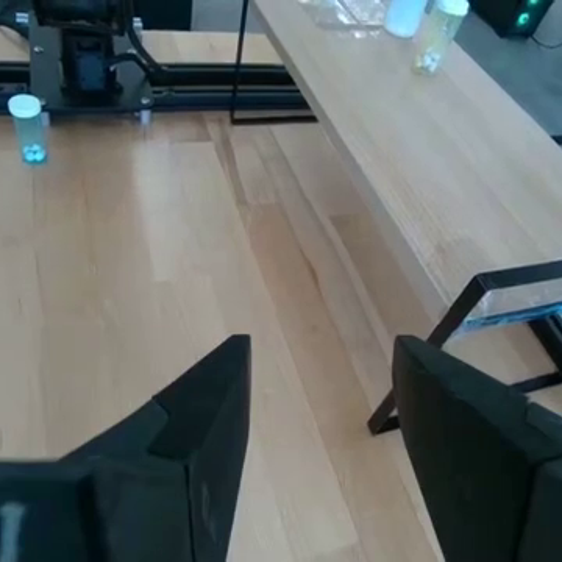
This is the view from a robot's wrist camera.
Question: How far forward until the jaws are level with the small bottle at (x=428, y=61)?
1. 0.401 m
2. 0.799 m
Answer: 1

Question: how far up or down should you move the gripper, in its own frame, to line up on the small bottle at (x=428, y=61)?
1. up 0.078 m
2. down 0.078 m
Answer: 1

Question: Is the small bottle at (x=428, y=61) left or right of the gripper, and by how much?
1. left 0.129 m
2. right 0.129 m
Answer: 2

